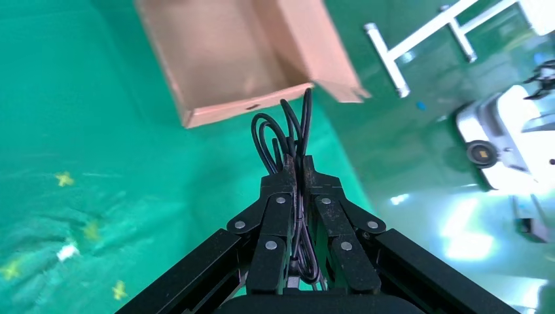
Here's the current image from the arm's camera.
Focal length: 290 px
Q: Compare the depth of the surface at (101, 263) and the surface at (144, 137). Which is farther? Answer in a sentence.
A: Seen from the camera, of the surface at (101, 263) and the surface at (144, 137) the further one is the surface at (144, 137).
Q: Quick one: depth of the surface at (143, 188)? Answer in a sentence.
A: The distance from the camera to the surface at (143, 188) is 12.4 inches.
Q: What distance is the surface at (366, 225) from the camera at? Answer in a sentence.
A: The camera's distance to the surface at (366, 225) comes out to 4.0 inches.
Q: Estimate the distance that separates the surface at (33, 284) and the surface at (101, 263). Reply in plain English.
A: Straight-line distance, the surface at (33, 284) to the surface at (101, 263): 2.1 inches.
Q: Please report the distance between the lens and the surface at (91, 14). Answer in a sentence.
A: Looking through the camera, the surface at (91, 14) is about 13.3 inches away.
